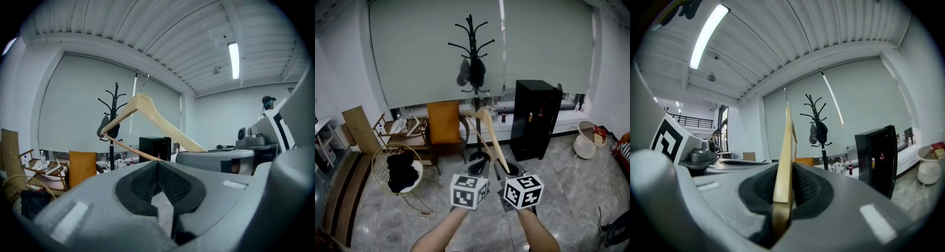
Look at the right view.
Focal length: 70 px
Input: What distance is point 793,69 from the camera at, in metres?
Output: ~1.475 metres.
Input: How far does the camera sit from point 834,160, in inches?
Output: ~55.3 inches.
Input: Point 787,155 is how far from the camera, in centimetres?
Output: ~9.8 centimetres.
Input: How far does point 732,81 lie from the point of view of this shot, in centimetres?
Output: ~162.4 centimetres.
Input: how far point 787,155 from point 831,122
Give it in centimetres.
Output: ~139.1 centimetres.
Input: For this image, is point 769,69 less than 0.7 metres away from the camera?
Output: Nope.
